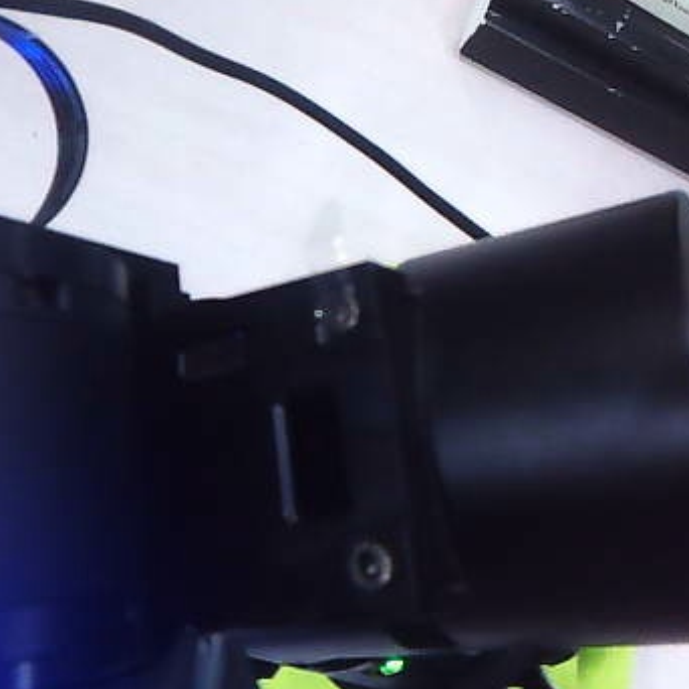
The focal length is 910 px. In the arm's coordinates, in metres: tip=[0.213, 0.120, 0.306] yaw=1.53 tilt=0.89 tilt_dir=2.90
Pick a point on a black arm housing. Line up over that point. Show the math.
Black arm housing: at (240, 450)
Going straight down, the gripper lands at: (181, 631)
Gap right in the picture ≈ 0.005 m
Gap up in the picture ≈ 0.022 m
Picture right, in the arm's axes = (cos(yaw), sin(yaw)) = (cos(1.53), sin(1.53)) = (0.041, 0.999)
Picture up, in the arm's axes = (-sin(yaw), cos(yaw)) = (-0.999, 0.041)
Move = gap right * picture right + gap up * picture up = 0.005 * (0.041, 0.999) + 0.022 * (-0.999, 0.041) = (-0.022, 0.006) m
New position = tip + move = (0.213, 0.120) + (-0.022, 0.006) = (0.191, 0.126) m
Length of the move = sqrt((-0.022)^2 + 0.006^2) = 0.023 m
Lined up already (within 0.02 m)? 0.023 >= 0.02, so no
